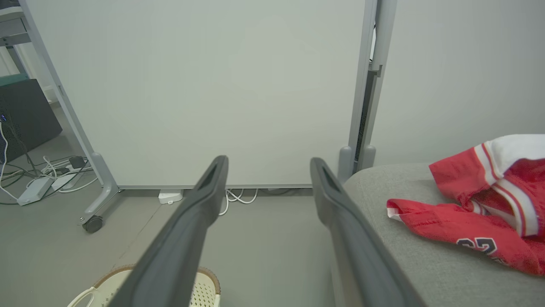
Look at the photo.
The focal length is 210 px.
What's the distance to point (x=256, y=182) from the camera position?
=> 0.827m
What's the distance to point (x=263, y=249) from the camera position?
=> 0.673m
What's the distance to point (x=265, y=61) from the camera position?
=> 0.597m
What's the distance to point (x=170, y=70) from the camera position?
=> 0.624m
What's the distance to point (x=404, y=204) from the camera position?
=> 0.284m
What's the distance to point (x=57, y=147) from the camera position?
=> 1.408m
